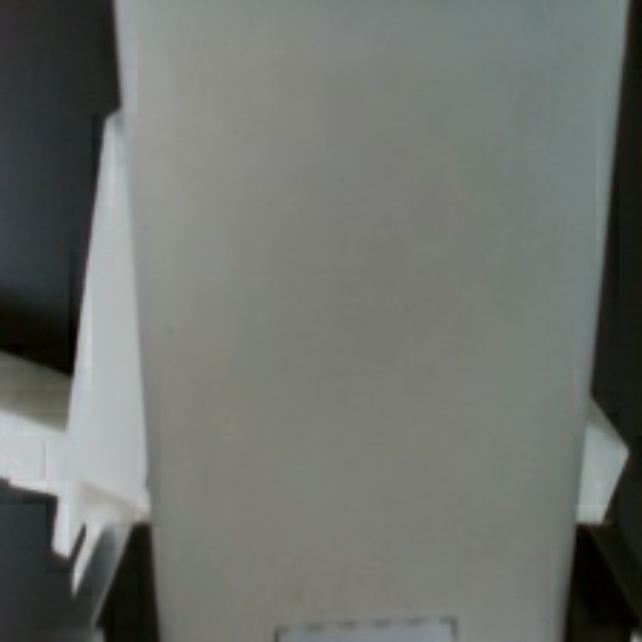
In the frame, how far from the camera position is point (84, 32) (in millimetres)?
207

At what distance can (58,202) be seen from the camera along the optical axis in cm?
22.1

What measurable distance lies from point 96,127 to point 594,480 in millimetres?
216

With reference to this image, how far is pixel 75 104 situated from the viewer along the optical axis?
21.3 centimetres

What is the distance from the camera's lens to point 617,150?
0.752ft

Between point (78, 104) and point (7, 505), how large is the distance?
0.428ft

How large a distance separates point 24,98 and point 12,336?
6.9cm

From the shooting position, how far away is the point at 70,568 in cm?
25.5

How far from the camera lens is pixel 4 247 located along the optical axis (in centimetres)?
22.3

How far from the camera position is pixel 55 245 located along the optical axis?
224 mm

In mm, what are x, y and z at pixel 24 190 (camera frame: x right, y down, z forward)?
(-145, -34, 219)

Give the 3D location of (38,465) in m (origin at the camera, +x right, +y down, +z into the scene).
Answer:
(-0.130, 0.038, 0.206)

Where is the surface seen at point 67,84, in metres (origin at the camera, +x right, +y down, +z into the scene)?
(-0.120, -0.060, 0.211)

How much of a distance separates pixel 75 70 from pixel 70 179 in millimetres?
29

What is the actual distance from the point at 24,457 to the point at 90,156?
8.3 centimetres

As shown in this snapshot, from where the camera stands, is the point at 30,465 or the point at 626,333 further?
the point at 626,333

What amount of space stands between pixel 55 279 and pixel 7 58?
6.1 cm

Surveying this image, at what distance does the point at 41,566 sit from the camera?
254 millimetres

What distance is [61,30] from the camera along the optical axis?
20.7 cm
